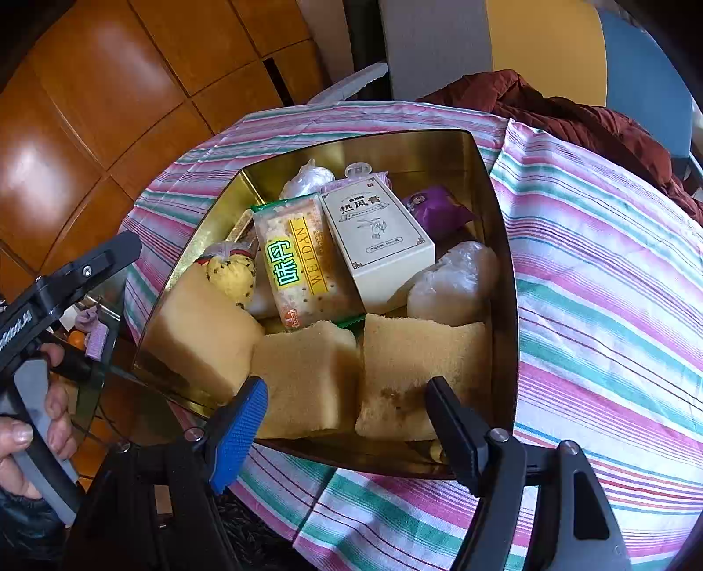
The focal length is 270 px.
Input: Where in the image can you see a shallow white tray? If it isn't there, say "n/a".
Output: n/a
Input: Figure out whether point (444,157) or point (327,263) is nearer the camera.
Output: point (327,263)
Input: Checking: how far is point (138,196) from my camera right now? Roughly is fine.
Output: approximately 637 millimeters
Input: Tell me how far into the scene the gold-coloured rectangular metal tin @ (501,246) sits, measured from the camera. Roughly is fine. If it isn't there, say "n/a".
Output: approximately 143 millimeters
